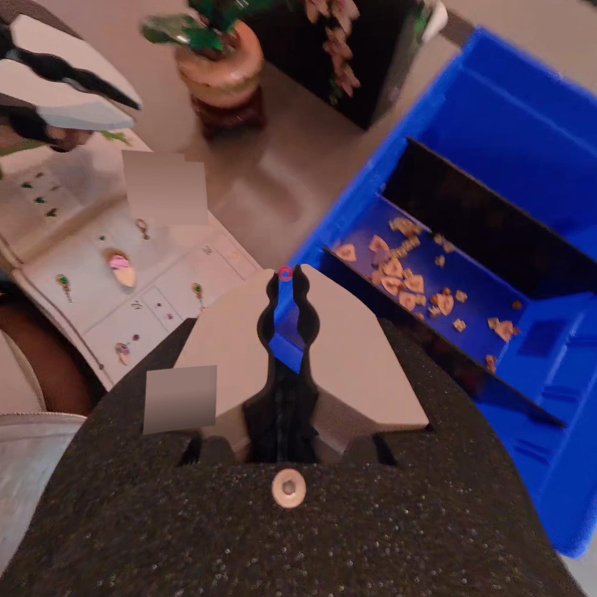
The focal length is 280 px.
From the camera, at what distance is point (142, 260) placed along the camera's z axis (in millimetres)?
274

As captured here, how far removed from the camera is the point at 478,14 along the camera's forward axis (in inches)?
14.94

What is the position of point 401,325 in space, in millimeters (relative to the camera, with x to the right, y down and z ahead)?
(78, 20, 217)

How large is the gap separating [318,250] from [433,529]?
0.547 feet

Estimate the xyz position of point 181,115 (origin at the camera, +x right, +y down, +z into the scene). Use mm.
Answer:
(-136, -210, 315)

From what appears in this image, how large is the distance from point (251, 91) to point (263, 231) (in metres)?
0.13

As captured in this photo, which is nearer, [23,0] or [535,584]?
[535,584]

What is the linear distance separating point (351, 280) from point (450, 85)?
203mm

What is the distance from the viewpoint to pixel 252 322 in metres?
0.09

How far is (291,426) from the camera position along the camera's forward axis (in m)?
0.23

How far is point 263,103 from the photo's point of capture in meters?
0.33

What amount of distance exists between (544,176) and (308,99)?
25.7 cm

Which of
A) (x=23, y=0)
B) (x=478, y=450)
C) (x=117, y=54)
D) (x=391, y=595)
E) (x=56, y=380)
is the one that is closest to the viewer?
(x=391, y=595)

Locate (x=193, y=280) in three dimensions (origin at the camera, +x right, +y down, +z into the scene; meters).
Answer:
(-0.104, -0.018, 0.273)

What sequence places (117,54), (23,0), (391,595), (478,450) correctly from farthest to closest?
(117,54) > (23,0) > (478,450) > (391,595)

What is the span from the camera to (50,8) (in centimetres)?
33.8

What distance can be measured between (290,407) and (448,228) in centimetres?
22.2

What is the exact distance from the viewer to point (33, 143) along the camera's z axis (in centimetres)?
29.3

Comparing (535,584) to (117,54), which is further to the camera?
(117,54)

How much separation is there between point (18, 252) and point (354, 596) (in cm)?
37.3

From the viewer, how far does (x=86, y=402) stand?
29.9 cm

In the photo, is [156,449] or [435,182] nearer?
[156,449]

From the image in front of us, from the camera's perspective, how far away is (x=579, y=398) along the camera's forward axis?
19.3 cm
